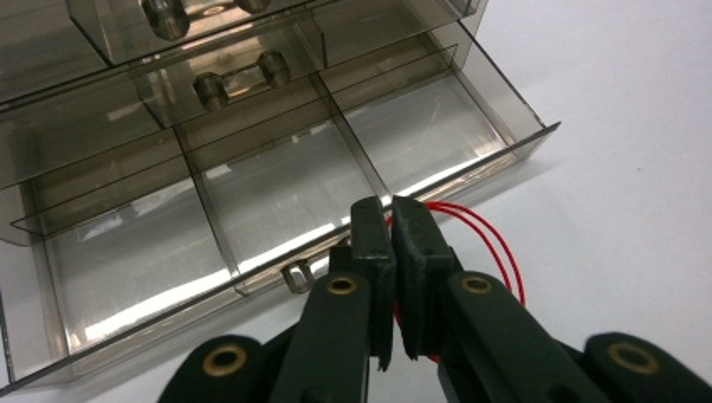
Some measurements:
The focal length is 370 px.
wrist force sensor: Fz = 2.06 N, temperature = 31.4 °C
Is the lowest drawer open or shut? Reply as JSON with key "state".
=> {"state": "open"}
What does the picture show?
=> A black gripper is in front of a clear, smoky plastic drawer unit on a white surface, with a thin red loop beneath the gripper.
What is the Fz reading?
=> The Fz reading is 2.06 N.
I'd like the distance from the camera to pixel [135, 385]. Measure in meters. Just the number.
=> 0.142
